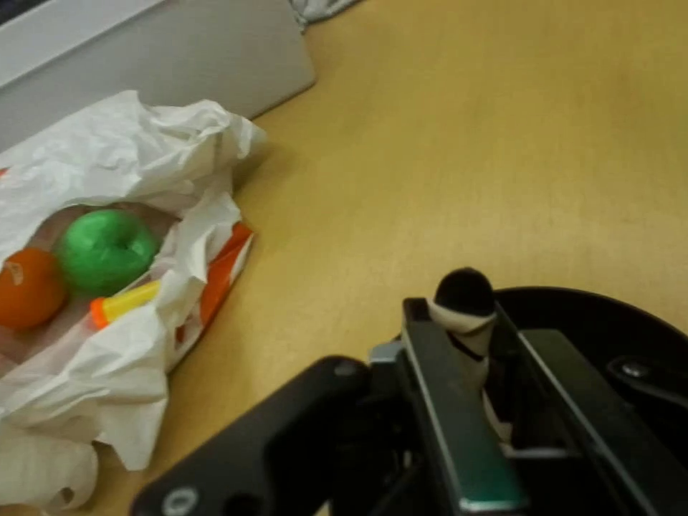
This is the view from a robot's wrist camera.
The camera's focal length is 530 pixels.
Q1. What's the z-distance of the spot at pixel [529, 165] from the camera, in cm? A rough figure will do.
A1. 42

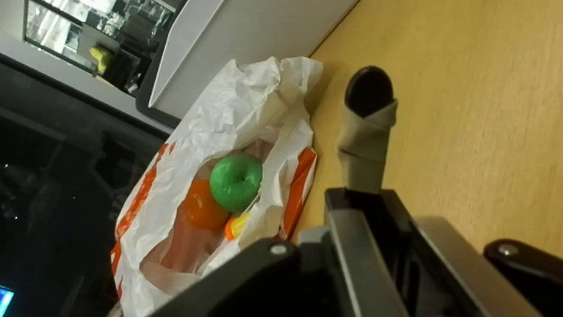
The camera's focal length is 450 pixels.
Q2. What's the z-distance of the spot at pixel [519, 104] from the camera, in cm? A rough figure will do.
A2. 34

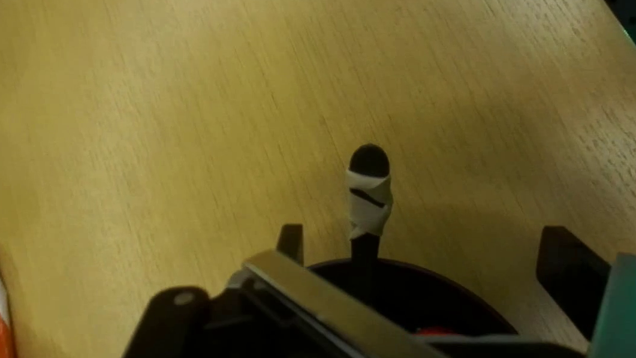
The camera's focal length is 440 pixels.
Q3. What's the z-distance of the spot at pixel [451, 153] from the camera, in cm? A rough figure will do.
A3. 27

